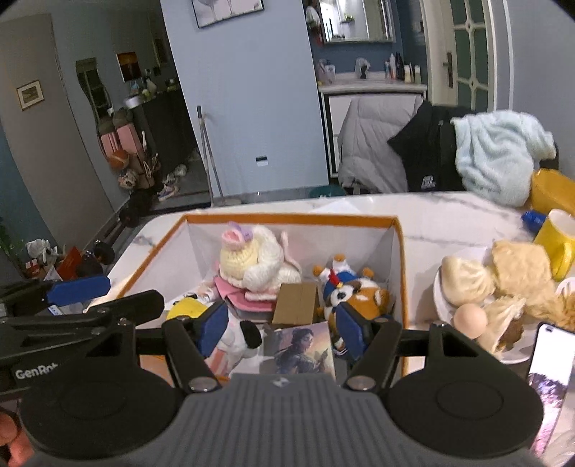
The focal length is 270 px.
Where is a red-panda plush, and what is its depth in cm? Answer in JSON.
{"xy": [363, 293], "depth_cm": 26.1}
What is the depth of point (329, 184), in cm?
198.9
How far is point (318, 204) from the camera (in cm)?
55.5
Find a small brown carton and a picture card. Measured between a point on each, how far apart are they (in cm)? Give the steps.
Small brown carton: pixel (297, 302), depth ≈ 29.4 cm
Picture card: pixel (298, 348), depth ≈ 24.6 cm
Offset in the image plane ≈ 3.7 cm
Depth offset = 29.4 - 24.6 = 4.8 cm
Straight-line distance = √(offset in the image plane² + depth offset²) = √(3.7² + 4.8²) = 6.1 cm
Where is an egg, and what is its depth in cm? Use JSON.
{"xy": [469, 321], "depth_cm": 24.0}
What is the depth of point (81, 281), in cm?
16.1
